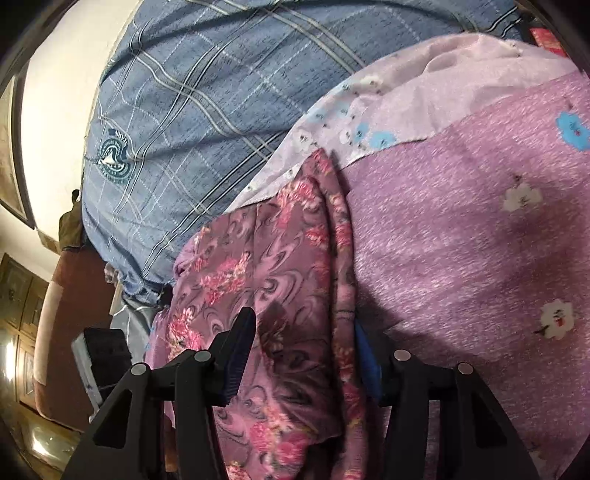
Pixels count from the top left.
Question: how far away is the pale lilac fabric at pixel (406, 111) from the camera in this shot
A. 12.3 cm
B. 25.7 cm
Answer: A.

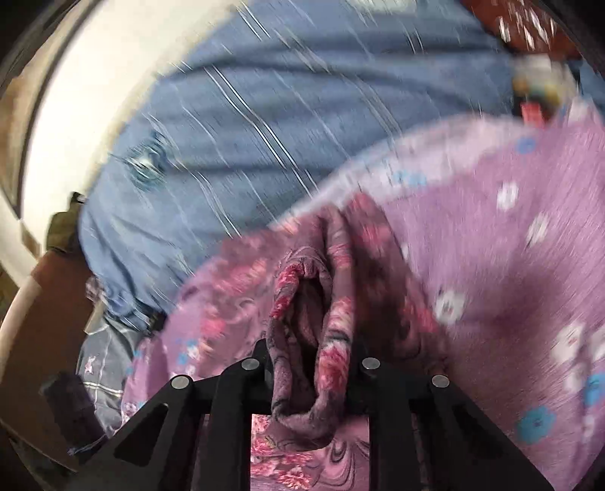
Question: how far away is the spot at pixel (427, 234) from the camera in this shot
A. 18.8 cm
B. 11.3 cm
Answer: A.

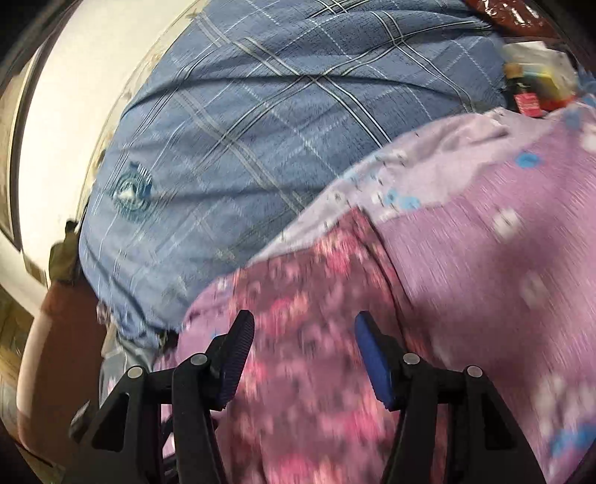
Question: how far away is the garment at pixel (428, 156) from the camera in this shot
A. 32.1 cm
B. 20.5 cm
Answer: B.

